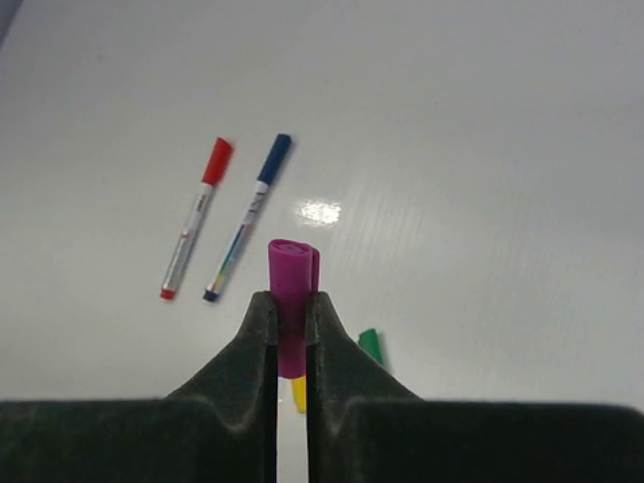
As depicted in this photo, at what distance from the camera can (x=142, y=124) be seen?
50.4 centimetres

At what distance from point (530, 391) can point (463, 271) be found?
77 millimetres

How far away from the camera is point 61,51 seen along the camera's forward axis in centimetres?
61.9

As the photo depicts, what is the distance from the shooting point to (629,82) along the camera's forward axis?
31.9 cm

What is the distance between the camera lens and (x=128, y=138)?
50.8 cm

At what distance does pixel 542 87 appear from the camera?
34.1cm

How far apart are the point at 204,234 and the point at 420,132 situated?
186 mm

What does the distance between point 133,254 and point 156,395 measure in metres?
0.13

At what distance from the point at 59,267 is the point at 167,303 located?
148 millimetres

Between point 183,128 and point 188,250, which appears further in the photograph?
point 183,128

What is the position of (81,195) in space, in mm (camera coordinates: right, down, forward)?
(-239, -46, 511)

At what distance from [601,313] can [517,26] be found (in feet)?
0.66

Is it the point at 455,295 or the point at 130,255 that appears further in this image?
the point at 130,255

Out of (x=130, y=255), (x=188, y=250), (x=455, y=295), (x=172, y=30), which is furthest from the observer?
(x=172, y=30)

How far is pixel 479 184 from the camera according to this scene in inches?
13.32

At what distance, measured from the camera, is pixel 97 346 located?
436 millimetres

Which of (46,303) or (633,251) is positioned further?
(46,303)

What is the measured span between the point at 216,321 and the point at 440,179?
0.19 metres

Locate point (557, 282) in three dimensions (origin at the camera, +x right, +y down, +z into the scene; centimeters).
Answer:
(13.1, 2.3, 30.0)

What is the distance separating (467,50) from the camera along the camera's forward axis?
37.4 centimetres

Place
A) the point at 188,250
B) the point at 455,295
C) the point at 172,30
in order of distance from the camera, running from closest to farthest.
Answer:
the point at 455,295
the point at 188,250
the point at 172,30

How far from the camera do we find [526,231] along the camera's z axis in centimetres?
31.6

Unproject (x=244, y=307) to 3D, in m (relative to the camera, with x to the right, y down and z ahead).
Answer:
(-0.057, 0.049, 0.385)
